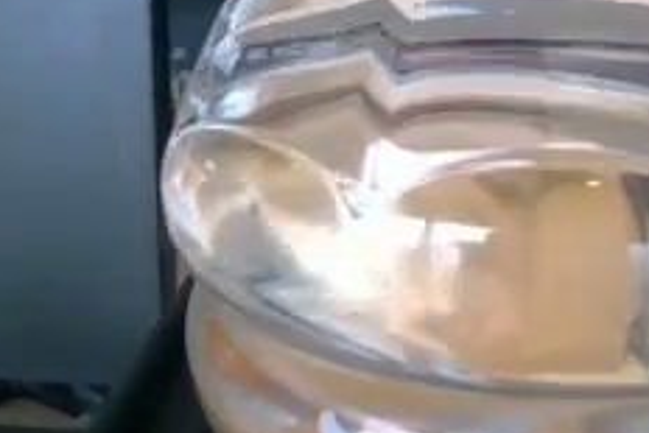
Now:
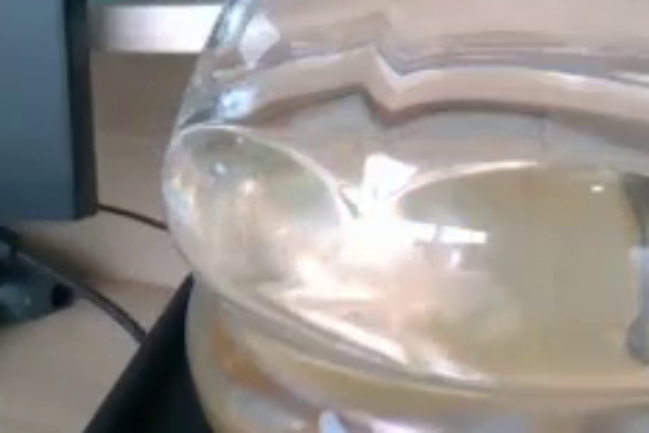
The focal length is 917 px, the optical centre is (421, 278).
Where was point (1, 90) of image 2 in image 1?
[103, 279]
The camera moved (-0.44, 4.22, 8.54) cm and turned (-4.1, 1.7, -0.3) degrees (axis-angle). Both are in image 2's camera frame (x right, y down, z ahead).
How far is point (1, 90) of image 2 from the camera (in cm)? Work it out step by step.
Match in image 1: (103, 279)
Lens distortion: small
Corrected for the turn = (103, 279) rotated by (4.1, -1.7, 0.3) degrees = (71, 211)
Parallax in y = 211 − 90 = 121 px
Pixels from centre = 211 − 278 = -67 px
Depth = (focal length × move down − pixels from centre × move ahead) ÷ parallax = (917 × 4.22 − (-67) × 8.54) ÷ 121 = (3869.74 − (-572.18)) ÷ 121 = 4441.92 ÷ 121 = 36.7 cm
